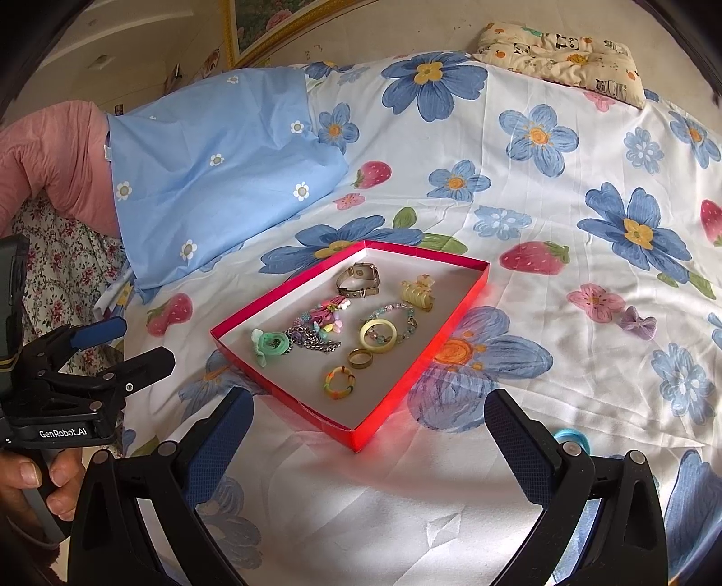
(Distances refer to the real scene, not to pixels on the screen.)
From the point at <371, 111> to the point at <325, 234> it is 15.6 in.
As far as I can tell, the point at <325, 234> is 21.5 in from the camera.
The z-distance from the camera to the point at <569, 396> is 6.6 in.
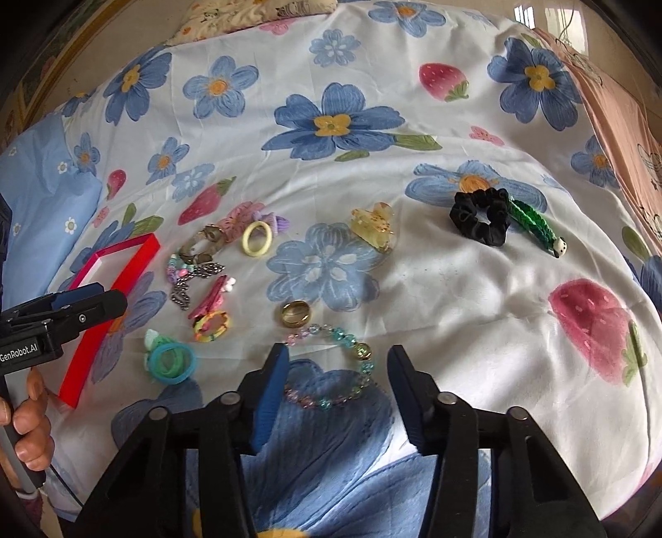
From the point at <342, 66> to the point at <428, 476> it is 25.6 in.
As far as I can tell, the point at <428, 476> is 3.7 in from the camera.
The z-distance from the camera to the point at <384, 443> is 4.1 in.
